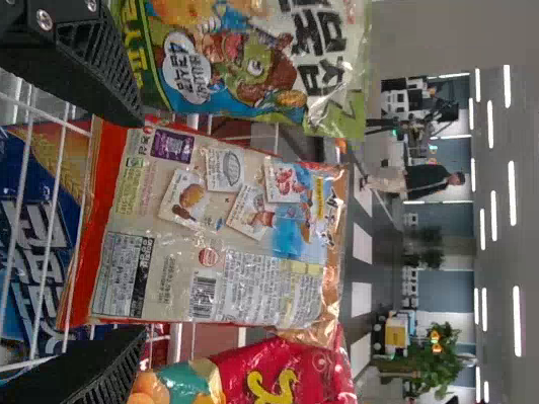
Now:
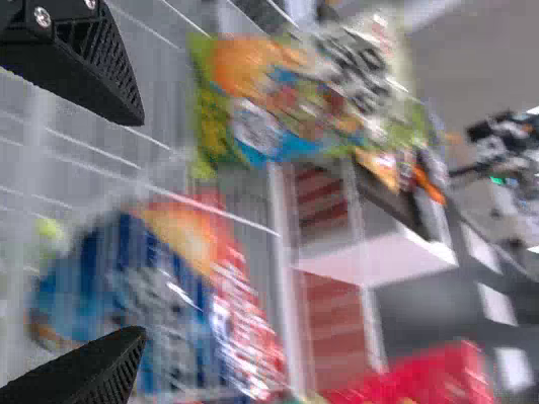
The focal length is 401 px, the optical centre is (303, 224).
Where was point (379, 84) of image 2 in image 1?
[334, 65]
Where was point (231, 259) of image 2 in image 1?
hidden
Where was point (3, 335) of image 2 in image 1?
out of view
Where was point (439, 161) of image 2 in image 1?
hidden
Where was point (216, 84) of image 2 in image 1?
[149, 2]
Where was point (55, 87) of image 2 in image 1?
on the gripper
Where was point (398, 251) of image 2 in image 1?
hidden
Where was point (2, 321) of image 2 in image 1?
out of view
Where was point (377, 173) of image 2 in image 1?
hidden
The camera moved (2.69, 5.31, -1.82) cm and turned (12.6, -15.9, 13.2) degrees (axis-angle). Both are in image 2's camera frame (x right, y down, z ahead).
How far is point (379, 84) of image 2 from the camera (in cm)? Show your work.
Match in image 1: (334, 65)
Lens distortion: small
Corrected for the turn = (334, 65) rotated by (-12.6, 15.9, -13.2) degrees = (417, 139)
Shift in y = 139 − 84 = 55 px
Pixels from centre = 139 − 224 = -85 px
Depth = (focal length × move down − pixels from centre × move ahead) / shift = (401 × 5.31 − (-85) × (-1.82)) / 55 = (2129.31 − 154.7) / 55 = 1974.61 / 55 = 35.9 cm
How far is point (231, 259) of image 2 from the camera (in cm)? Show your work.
Match in image 1: hidden, so can't triangulate
Estimated depth ≈ 38.5 cm
